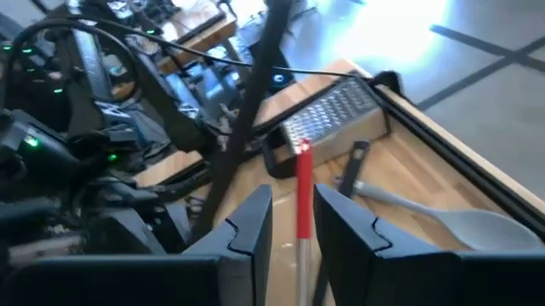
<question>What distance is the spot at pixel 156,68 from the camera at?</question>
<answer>50.4cm from the camera.</answer>
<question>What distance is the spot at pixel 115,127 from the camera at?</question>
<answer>32.5cm from the camera.</answer>
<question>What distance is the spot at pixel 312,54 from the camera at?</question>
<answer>258.9cm from the camera.</answer>
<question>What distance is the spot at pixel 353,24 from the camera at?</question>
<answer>266.0cm from the camera.</answer>
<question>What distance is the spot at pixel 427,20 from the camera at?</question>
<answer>216.4cm from the camera.</answer>
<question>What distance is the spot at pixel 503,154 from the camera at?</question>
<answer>122.0cm from the camera.</answer>
